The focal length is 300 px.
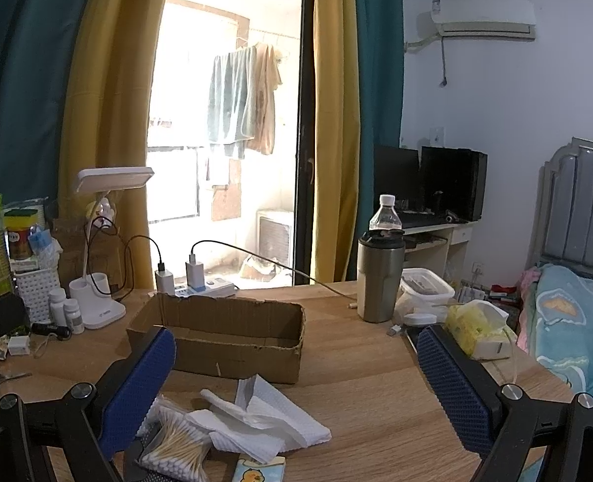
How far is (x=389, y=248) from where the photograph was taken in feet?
1.67

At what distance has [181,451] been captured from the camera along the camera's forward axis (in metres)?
0.23

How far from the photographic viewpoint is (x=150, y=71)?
614mm

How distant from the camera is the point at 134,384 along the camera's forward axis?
7.4cm

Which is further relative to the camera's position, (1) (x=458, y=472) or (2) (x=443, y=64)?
(2) (x=443, y=64)

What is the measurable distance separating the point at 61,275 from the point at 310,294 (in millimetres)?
567

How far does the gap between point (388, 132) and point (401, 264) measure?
4.545ft

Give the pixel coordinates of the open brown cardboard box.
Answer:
(221, 336)

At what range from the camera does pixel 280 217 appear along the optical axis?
243.1cm

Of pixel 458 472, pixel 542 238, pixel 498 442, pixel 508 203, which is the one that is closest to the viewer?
pixel 498 442

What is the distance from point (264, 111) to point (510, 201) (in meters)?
1.77

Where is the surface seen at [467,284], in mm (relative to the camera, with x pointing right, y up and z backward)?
(1300, -331, -2038)

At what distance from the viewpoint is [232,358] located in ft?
1.24

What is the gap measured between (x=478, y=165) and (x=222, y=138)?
1.65 m

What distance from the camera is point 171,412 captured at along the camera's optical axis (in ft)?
0.87

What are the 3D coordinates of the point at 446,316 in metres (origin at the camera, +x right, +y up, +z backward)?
(0.283, -0.142, -0.511)

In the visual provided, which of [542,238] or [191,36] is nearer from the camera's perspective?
[542,238]

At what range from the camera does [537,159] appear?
153.8 cm
